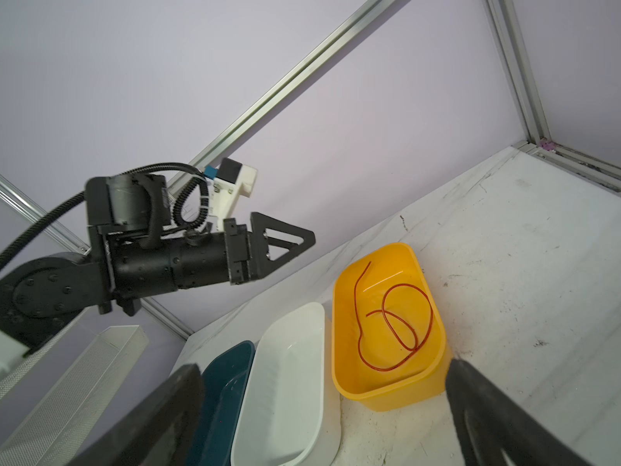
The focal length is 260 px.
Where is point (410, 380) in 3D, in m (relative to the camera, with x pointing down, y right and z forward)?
(0.154, 0.112, 0.292)

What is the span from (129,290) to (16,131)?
0.74 m

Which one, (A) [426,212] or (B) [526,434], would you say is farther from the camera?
(A) [426,212]

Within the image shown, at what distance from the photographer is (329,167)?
652mm

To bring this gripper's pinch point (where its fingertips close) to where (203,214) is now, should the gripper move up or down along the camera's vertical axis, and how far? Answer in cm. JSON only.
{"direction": "up", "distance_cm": 6.8}

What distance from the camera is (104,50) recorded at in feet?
1.87

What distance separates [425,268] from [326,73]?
428 mm

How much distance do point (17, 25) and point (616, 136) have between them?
3.744ft

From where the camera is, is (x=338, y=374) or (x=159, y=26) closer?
(x=338, y=374)

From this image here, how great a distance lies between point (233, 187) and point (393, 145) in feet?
1.44

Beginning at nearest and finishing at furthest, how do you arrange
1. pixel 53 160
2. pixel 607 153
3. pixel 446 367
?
pixel 446 367
pixel 607 153
pixel 53 160

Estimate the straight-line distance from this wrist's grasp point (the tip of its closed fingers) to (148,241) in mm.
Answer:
243

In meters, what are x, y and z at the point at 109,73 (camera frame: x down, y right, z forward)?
(-0.331, -0.443, 0.590)

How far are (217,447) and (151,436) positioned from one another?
0.55 meters

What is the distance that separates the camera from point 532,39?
444 millimetres

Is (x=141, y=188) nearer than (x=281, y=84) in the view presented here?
Yes

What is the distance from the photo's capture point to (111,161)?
2.268 feet

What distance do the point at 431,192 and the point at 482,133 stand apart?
0.537 feet

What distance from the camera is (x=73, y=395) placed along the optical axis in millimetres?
669

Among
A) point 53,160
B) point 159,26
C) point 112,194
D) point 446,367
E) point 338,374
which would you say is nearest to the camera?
point 112,194

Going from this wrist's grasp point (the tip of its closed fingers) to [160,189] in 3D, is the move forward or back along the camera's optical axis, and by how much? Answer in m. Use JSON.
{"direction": "forward", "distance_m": 0.179}

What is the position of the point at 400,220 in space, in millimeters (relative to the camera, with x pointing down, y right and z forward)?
(-29, 221, 630)

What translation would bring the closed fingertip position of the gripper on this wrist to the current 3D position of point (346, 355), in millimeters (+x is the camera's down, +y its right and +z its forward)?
(130, 53, 312)

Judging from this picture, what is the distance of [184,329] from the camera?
98.4cm

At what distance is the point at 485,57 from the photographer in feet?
1.68

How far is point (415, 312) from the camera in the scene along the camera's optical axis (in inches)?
16.62

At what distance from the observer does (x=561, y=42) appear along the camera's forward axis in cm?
39.5
